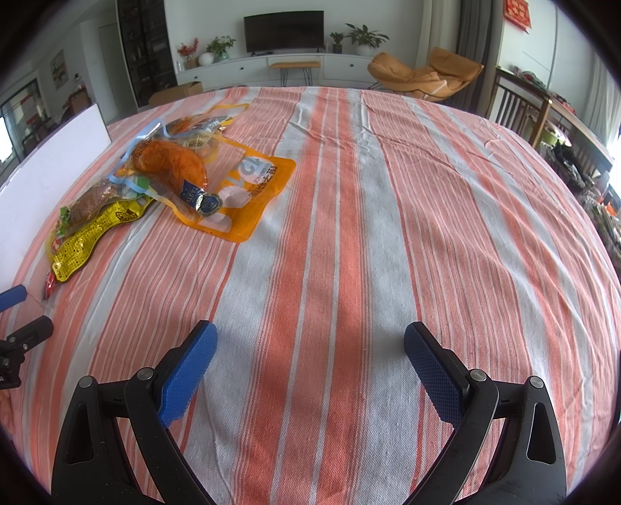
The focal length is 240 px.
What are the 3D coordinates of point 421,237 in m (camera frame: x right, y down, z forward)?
(0.076, -0.013, 0.148)

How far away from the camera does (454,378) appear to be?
0.201ft

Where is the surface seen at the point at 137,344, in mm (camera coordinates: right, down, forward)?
(-98, 50, 106)

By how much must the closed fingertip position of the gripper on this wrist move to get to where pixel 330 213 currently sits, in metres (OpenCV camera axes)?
(0.015, -0.066, 0.033)

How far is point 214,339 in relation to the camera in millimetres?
107

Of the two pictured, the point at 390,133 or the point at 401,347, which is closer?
the point at 401,347

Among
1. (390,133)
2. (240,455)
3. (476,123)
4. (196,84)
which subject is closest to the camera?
(240,455)

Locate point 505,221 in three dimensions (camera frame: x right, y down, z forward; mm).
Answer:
(177, -32, 159)

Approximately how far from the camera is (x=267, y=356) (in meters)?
0.11

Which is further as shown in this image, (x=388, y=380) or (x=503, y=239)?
(x=503, y=239)

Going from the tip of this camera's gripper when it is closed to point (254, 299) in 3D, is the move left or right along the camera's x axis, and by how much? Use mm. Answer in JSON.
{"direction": "left", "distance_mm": 29}

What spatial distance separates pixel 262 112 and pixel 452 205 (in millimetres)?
274

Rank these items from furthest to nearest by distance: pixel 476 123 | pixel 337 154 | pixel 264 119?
pixel 476 123, pixel 264 119, pixel 337 154

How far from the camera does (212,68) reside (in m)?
1.91

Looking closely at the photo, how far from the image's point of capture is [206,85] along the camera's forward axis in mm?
2067

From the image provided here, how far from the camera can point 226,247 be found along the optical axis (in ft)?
0.48

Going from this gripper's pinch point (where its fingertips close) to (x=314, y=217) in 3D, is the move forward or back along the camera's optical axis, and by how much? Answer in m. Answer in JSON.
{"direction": "forward", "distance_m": 0.031}

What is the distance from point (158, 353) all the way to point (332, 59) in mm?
2661

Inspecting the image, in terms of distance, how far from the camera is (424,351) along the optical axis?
0.278ft

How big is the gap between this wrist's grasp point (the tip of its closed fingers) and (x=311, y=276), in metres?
0.03

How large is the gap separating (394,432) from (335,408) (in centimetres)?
3.1

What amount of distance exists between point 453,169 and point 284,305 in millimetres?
213

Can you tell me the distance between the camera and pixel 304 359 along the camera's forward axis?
0.10 meters

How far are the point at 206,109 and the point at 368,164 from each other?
318 mm

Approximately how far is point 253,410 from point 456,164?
277mm

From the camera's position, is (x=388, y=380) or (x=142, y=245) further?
(x=142, y=245)

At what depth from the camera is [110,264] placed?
0.461 feet
